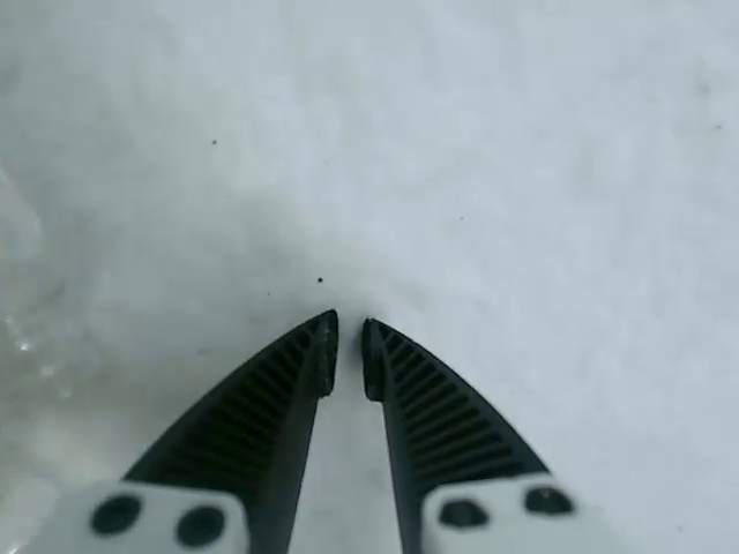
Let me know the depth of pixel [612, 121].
Roughly 5.0in.
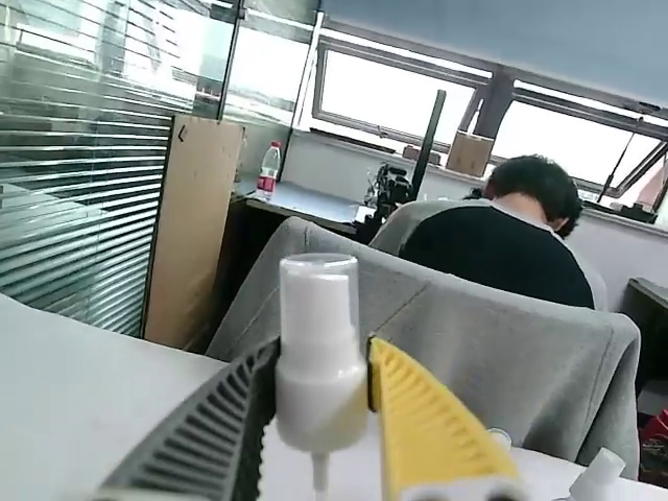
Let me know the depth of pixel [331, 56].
Roughly 76.4in.
